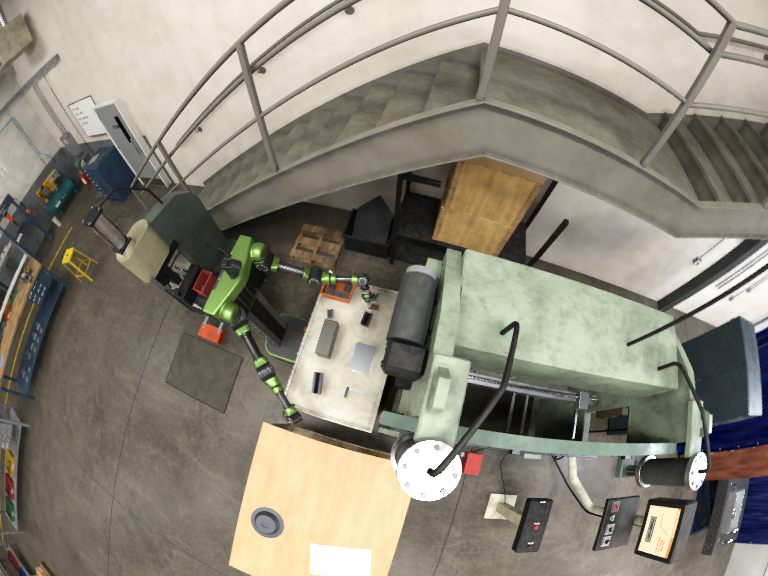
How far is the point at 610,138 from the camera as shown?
1.234 m

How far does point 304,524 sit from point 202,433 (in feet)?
6.149

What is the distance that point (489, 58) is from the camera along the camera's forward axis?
94.5cm

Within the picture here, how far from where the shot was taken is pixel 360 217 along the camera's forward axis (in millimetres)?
3598

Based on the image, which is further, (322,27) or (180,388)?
(180,388)

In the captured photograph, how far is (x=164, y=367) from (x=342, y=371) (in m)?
2.684

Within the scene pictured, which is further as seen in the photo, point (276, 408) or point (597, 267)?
point (597, 267)

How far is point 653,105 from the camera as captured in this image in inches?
54.97

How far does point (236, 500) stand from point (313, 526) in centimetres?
152.9

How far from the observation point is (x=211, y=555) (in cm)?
200.7

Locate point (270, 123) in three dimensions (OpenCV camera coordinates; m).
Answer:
(-1.286, -1.863, 2.843)

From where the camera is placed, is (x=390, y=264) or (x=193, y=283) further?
(x=390, y=264)

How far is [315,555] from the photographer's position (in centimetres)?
146.0

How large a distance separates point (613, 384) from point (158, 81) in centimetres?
524.9

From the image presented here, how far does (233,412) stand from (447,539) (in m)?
2.716

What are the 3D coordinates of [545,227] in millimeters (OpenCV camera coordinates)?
(1969, -737, 3207)

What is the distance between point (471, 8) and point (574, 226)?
104.01 inches

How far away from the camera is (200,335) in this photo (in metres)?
3.051

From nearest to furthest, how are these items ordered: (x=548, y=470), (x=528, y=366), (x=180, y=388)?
(x=528, y=366) → (x=548, y=470) → (x=180, y=388)

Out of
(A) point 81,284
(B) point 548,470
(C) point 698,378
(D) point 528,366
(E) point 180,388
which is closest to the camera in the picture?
(D) point 528,366

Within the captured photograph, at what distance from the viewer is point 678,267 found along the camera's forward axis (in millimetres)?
2756

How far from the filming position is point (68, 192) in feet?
13.131

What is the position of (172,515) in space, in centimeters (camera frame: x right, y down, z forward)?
(-253.4, 272.5, 215.9)
